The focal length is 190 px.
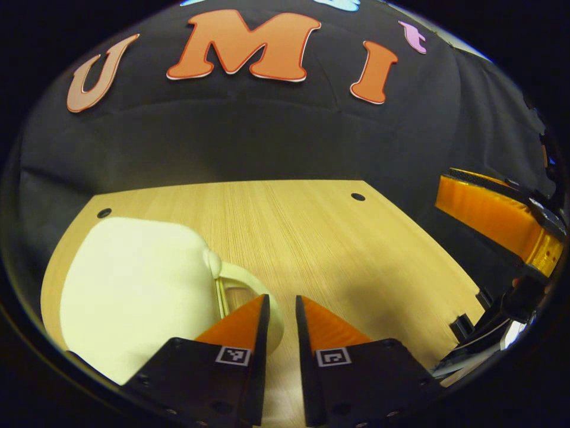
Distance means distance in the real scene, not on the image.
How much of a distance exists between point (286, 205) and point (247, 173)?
18.8cm

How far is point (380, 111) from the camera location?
52.6 centimetres

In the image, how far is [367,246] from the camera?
0.438m

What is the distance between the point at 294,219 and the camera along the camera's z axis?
507mm

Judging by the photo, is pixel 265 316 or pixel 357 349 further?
pixel 265 316

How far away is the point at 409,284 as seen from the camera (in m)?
0.332

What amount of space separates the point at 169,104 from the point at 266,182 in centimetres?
43.8

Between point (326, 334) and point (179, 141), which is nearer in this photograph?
point (326, 334)

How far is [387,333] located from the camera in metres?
0.234

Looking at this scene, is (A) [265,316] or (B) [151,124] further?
(B) [151,124]

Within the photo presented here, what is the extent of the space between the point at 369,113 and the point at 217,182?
0.592m

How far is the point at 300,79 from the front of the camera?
0.409 meters

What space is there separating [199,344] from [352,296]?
31.7 cm

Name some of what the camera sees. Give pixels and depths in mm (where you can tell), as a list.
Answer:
- bench (320,238): 456 mm
- suitcase handle (257,288)

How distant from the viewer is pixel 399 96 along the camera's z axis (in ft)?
1.593

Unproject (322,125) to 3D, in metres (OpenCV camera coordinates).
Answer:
(0.119, -0.316, 0.533)

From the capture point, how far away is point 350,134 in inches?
22.49

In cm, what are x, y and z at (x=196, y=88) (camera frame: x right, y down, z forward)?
(-23.4, -38.0, 35.7)
